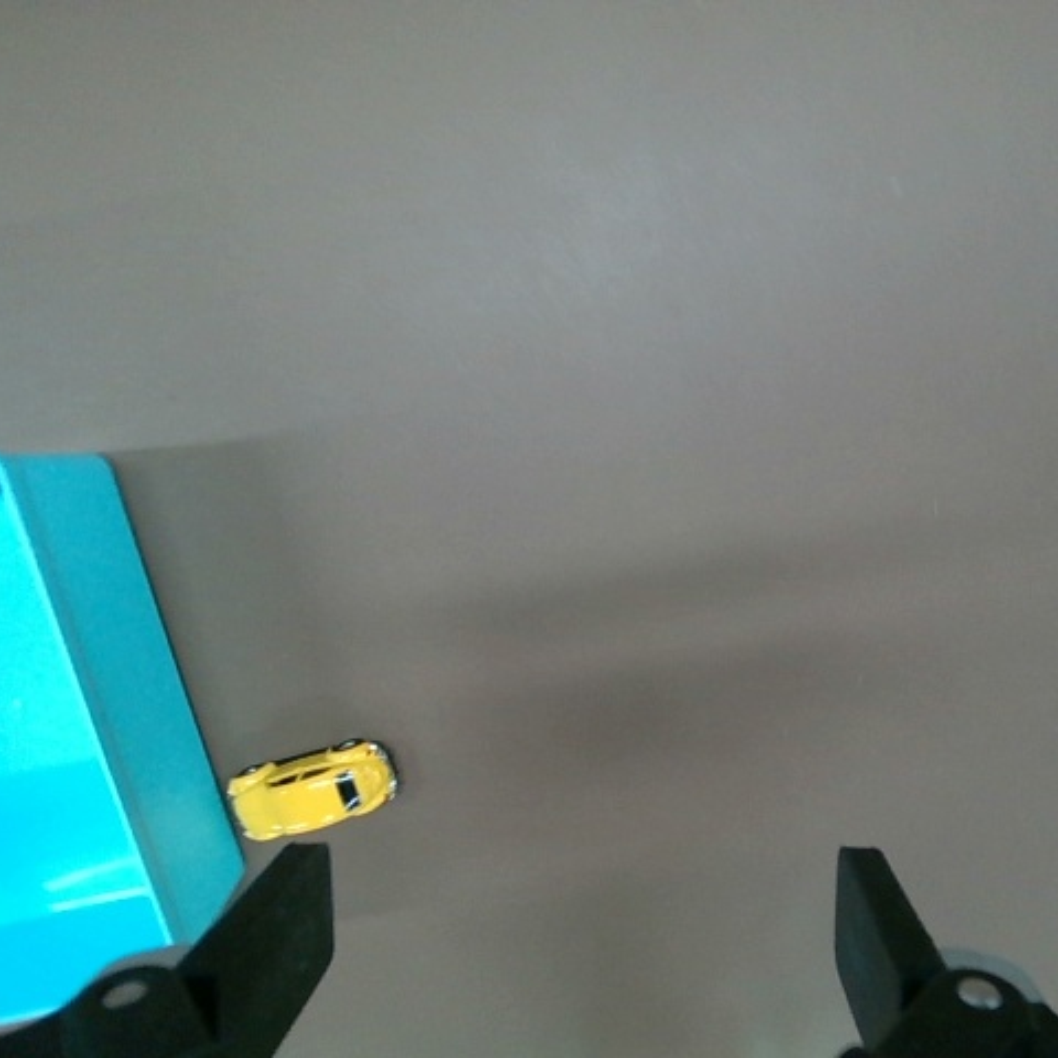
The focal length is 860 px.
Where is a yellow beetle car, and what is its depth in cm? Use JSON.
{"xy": [309, 792], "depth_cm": 54.8}
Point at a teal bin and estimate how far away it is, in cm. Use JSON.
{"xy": [84, 847], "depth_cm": 58.7}
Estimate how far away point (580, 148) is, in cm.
49.8
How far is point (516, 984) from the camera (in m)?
0.61
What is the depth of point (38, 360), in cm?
52.4
